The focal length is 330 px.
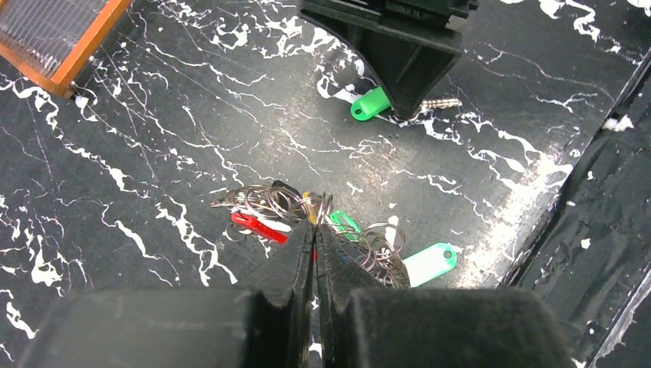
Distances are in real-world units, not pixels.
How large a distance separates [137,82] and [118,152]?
0.080 metres

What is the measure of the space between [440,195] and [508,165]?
0.057 m

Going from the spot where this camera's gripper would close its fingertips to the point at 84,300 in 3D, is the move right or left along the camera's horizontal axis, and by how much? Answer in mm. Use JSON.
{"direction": "left", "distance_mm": 21}

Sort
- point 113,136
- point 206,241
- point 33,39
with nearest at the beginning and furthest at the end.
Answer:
1. point 206,241
2. point 113,136
3. point 33,39

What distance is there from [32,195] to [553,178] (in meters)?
0.507

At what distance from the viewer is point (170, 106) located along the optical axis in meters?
0.342

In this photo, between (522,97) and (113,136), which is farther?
(113,136)

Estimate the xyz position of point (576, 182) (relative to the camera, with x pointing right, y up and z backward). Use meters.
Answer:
(0.194, 0.004, -0.248)

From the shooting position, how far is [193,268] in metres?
0.302

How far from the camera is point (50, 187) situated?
35.8 centimetres

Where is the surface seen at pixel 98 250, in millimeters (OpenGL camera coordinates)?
(-221, -63, -329)

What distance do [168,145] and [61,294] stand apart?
0.185 meters

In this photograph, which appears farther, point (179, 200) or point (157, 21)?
point (157, 21)

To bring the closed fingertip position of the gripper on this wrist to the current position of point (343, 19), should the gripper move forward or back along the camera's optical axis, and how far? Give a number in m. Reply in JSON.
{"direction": "forward", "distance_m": 0.039}

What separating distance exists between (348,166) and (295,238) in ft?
0.584

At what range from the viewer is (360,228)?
271mm

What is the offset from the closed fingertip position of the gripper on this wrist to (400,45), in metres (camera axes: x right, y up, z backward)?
(0.054, 0.107, -0.060)

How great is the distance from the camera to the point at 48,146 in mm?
369

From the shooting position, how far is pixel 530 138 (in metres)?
0.257

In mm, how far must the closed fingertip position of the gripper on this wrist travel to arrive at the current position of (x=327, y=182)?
141

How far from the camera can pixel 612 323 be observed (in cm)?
22.4

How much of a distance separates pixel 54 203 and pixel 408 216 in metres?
0.367

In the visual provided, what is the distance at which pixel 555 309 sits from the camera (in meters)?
0.236

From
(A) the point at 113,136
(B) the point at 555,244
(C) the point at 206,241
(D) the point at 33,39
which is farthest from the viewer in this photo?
(D) the point at 33,39

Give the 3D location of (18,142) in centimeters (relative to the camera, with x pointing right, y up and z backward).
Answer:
(-35.0, 5.1, -38.1)

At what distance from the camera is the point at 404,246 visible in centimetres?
26.5

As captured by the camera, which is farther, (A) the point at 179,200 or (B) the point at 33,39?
(B) the point at 33,39
